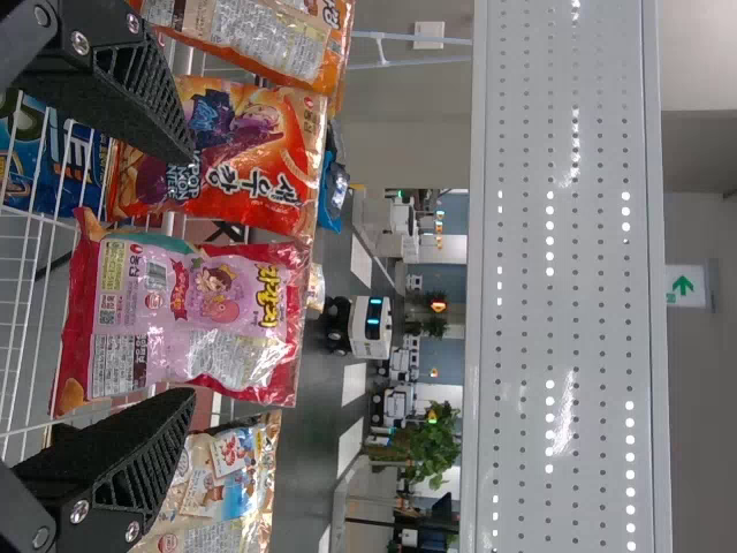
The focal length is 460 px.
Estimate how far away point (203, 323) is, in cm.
40.5
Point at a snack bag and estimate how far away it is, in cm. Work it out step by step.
Pixel: (251, 175)
Edge pixels: (211, 217), (227, 82)
Span in the image = √((227 - 211)² + (217 - 82)²) = 136 px
Physical span ≈ 14.2 cm
Distance from the camera = focal length × physical span / span in the image = 460 × 14.2 / 136 = 48.0 cm
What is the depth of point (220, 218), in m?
0.456
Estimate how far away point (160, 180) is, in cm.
42.2
